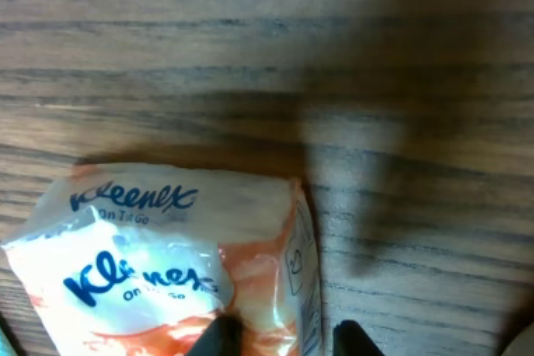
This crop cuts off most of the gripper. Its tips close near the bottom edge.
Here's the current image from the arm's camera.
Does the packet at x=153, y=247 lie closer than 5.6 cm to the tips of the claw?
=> Yes
